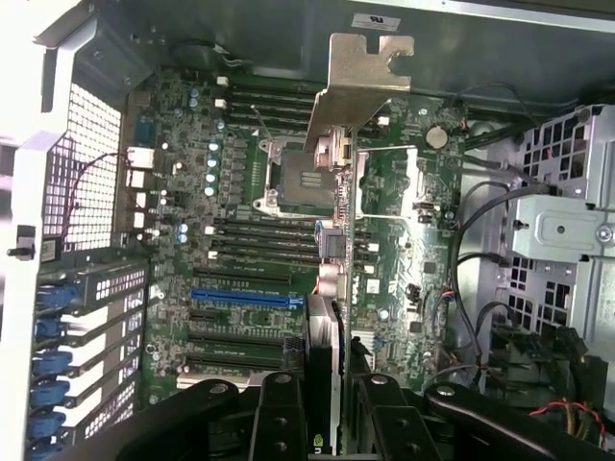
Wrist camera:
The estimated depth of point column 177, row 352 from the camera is 13.9 inches.
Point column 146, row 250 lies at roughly 13.7 inches from the camera.
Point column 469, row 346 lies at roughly 14.0 inches from the camera.
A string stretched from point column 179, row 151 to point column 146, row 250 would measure 3.8 inches.
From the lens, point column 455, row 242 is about 13.8 inches away.
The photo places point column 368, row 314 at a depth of 14.0 inches.
